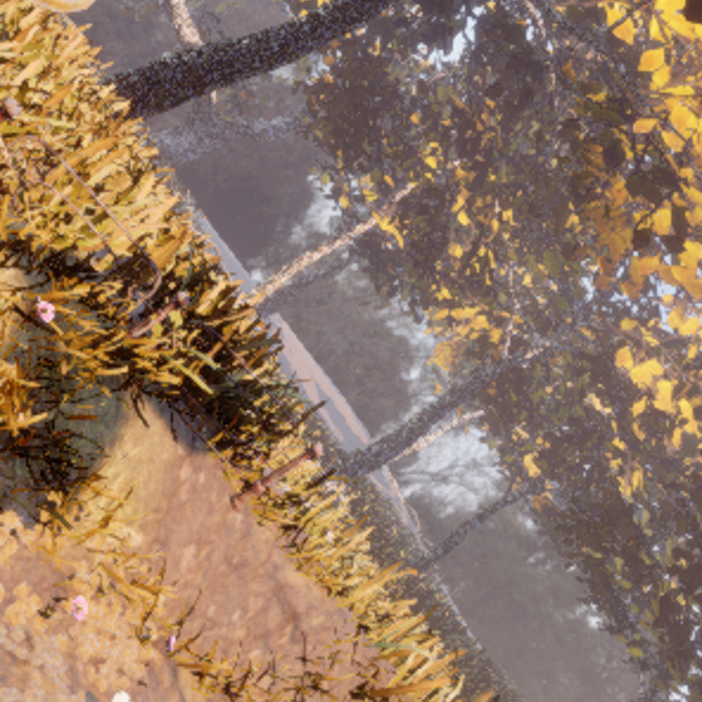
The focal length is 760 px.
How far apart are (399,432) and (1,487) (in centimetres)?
3647

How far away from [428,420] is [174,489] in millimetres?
35150

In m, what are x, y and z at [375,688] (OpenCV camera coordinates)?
(0.29, 3.67, 8.32)

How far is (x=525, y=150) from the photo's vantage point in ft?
142

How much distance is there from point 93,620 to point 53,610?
0.45 meters

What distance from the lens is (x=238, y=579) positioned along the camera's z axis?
24.6ft

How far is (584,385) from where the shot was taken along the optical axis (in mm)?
41489

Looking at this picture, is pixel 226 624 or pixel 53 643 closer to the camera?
pixel 53 643

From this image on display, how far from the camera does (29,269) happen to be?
544 centimetres

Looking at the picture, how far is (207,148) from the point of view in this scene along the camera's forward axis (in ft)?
172

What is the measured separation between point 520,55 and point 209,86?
1359cm

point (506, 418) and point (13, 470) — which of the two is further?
point (506, 418)

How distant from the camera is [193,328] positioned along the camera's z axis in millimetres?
7602

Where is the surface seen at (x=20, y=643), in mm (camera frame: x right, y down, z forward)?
(-2173, 1927, 5114)

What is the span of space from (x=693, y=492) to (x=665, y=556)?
421cm

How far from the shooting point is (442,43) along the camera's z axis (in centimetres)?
2660

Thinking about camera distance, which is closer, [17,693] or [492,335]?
[17,693]

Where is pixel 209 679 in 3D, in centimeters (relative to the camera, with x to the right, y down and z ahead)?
(-126, 295, 694)

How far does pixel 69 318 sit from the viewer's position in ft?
20.2

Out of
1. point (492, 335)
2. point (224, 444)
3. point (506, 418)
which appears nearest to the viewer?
point (224, 444)

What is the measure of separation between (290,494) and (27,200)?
3.91m

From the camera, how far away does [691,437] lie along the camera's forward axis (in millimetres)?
41524

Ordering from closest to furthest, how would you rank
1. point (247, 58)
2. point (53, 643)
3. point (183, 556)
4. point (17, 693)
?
point (17, 693)
point (53, 643)
point (183, 556)
point (247, 58)
